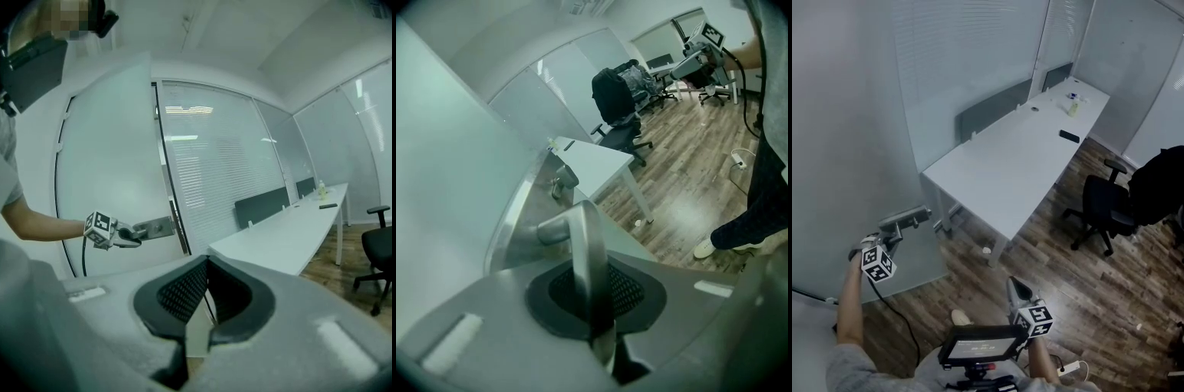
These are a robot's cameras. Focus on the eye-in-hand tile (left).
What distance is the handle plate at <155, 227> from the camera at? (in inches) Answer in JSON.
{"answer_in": 16.7}
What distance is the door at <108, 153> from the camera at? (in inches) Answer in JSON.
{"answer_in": 26.8}
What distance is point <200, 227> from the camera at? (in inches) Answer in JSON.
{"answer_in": 31.5}
